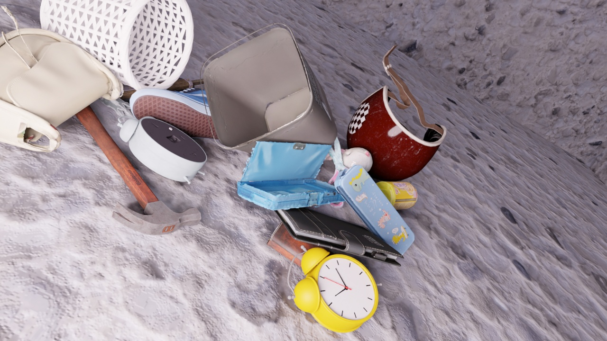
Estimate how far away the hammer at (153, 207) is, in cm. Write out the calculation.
Edges: (76, 113), (194, 225)
Physical size parallel to the image plane ≈ 25.3 cm
Size in the image = √((194 - 76)² + (225 - 113)²) = 163 px
Focal length ≈ 440 px
Distance from the camera = focal length · physical size / size in the image = 440 · 25.3 / 163 = 68.3 cm
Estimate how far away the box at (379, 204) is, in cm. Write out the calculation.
Edges: (343, 171), (406, 250)
Physical size parallel to the image plane ≈ 20.0 cm
Size in the image = √((406 - 343)² + (250 - 171)²) = 101 px
Distance from the camera = focal length · physical size / size in the image = 440 · 20.0 / 101 = 87.1 cm
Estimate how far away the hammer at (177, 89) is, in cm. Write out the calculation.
Edges: (120, 98), (207, 101)
Physical size parallel to the image plane ≈ 18.3 cm
Size in the image = √((207 - 120)² + (101 - 98)²) = 87 px
Distance from the camera = focal length · physical size / size in the image = 440 · 18.3 / 87 = 92.6 cm
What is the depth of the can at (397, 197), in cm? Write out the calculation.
Edges: (380, 189), (416, 189)
Physical size parallel to the image plane ≈ 8.3 cm
Size in the image = 416 - 380 = 36 px
Distance from the camera = focal length · physical size / size in the image = 440 · 8.3 / 36 = 101.4 cm
